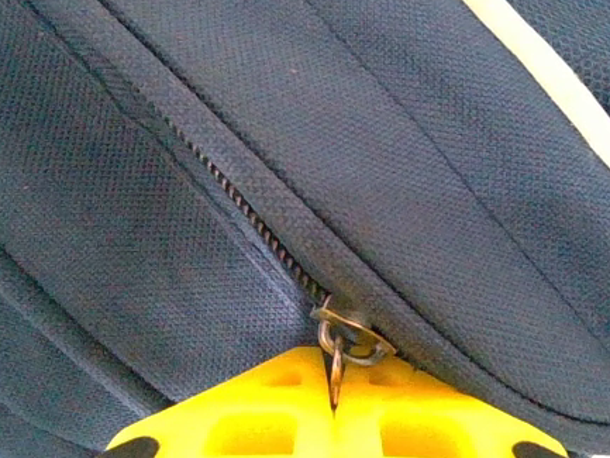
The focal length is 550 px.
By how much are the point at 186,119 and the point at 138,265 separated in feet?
0.099

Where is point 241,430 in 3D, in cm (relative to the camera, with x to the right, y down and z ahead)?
(-0.8, 2.7, 7.4)

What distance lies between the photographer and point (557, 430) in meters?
0.079

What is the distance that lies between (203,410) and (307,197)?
3.3 cm

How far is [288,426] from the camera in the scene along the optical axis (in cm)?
7.2

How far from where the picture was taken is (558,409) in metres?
0.079

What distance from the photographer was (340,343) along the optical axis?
8.3cm

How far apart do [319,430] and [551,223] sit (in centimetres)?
5.1

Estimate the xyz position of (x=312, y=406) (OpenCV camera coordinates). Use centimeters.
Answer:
(0.1, 2.3, 7.3)

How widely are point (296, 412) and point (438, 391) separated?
2.0 centimetres

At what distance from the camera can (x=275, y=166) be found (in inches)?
3.30

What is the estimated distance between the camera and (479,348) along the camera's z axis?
79 millimetres

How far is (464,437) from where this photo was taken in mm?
68

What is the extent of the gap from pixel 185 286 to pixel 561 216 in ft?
0.214

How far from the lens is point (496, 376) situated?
0.079 metres

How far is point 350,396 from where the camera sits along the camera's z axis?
0.076m

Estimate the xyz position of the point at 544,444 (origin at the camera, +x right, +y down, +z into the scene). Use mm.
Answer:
(28, 25, 64)
